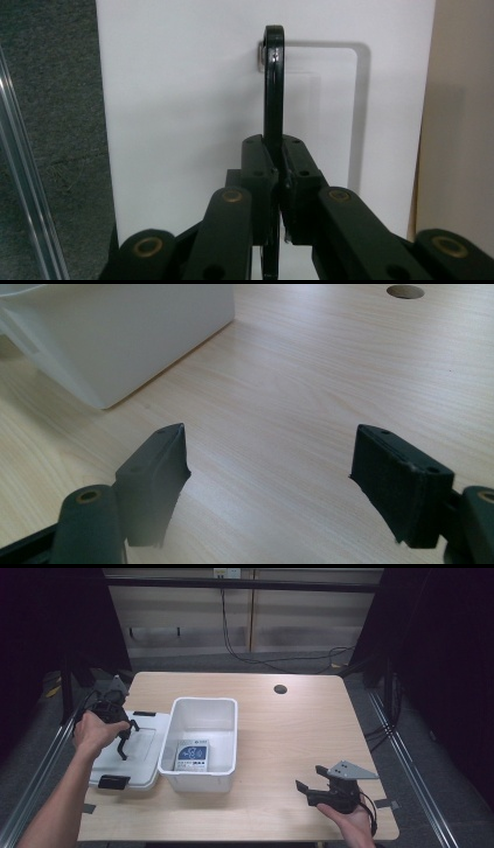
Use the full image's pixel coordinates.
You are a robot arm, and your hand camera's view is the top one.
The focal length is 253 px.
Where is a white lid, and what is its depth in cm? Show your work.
Pixel: (176, 87)
Endpoints: (107, 121), (419, 121)
Apparent size = 419 - 107 = 312 px
Real size ~ 22.2 cm
Depth = focal length * real size / apparent size = 253 * 22.2 / 312 = 18.0 cm
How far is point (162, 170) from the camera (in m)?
0.181
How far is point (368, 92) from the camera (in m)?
0.174
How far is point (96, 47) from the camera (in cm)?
77.8
